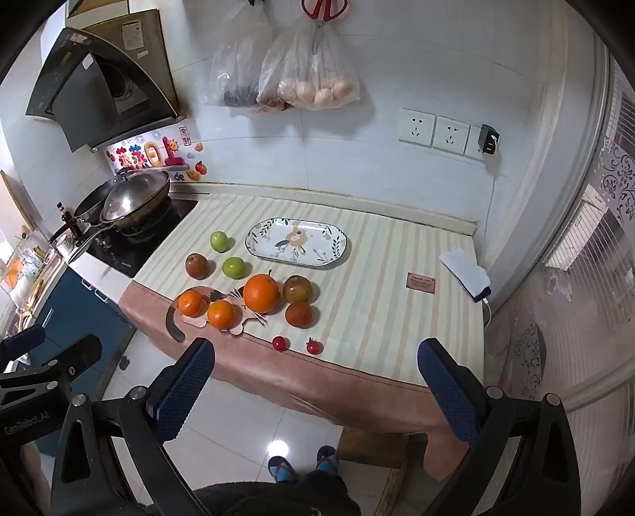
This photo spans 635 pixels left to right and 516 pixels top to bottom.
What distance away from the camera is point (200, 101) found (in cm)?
60.0

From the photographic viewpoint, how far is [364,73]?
43.7 centimetres

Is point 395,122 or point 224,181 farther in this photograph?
point 224,181

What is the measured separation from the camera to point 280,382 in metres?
0.444

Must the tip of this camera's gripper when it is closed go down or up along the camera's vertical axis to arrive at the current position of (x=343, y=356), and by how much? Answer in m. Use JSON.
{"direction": "down", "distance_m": 0.137}

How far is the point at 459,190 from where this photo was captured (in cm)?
59.0

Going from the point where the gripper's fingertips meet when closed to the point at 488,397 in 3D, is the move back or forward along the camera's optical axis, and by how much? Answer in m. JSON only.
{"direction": "back", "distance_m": 0.065}

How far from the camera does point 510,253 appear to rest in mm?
503

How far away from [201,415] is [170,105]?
4.594 feet

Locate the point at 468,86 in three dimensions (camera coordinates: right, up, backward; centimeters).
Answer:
(35.3, 42.4, -36.2)

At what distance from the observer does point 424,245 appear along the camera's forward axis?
2.138 feet

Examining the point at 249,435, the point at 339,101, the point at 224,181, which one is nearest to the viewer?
the point at 339,101

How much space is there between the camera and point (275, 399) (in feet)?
1.753

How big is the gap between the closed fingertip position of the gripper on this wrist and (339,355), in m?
0.374

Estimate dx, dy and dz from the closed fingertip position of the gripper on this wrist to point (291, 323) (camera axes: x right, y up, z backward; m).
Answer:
(-0.051, -0.074, -0.371)

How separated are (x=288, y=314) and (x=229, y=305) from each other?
0.136 m

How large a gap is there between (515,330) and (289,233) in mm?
745

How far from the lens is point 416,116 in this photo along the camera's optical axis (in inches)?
18.90

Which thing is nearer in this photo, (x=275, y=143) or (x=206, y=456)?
(x=275, y=143)

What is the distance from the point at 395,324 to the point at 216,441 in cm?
111.5

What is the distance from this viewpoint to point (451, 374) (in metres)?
0.081

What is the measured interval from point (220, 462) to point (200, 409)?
31.7 cm

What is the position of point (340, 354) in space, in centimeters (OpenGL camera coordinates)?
(5.0, -17.0, -47.5)

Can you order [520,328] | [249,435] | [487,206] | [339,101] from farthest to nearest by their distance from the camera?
[249,435] → [487,206] → [520,328] → [339,101]

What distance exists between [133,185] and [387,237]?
88.8cm

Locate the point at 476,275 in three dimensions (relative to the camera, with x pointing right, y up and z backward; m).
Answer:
(0.429, -0.014, -0.557)

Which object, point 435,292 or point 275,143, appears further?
point 275,143
